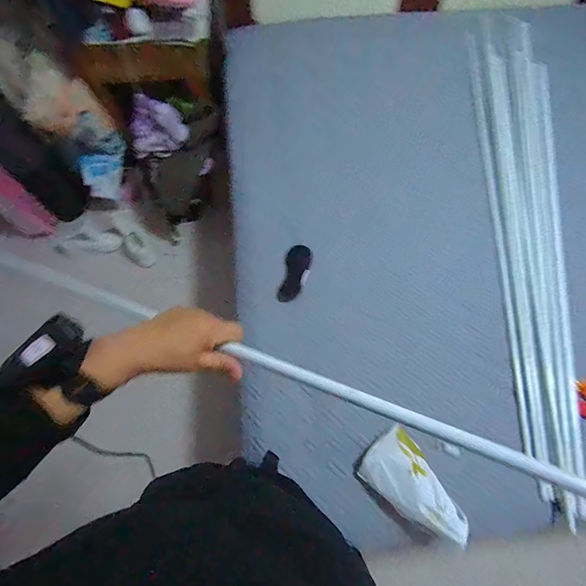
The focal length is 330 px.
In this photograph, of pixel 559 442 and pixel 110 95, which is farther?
pixel 110 95

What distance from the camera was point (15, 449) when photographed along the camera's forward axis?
338mm

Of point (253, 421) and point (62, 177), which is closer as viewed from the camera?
point (253, 421)

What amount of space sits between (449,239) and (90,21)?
146.6 cm

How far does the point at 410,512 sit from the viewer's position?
688mm

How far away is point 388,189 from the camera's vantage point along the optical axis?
1171 mm

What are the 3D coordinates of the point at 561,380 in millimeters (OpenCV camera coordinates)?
(703, 229, 860)

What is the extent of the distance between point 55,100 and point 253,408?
1458 mm

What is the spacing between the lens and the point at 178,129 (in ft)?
4.720

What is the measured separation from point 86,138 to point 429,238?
154.2 centimetres

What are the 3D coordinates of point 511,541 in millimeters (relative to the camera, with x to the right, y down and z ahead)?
(523, 595, 785)

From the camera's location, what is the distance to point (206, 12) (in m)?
1.350

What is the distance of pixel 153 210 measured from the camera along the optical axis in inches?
64.84

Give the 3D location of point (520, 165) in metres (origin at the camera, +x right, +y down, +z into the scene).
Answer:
(0.810, -0.456, 1.170)

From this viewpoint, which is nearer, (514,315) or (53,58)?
(514,315)

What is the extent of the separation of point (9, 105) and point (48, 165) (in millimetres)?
287

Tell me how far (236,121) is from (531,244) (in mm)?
1121

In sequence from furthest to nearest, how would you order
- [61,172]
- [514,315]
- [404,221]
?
[61,172]
[404,221]
[514,315]

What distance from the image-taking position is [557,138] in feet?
4.056

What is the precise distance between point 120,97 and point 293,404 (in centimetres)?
145.6

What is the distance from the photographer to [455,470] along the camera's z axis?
0.910 metres

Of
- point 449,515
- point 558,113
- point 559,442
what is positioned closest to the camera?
point 449,515

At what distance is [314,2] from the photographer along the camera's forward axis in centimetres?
159.7
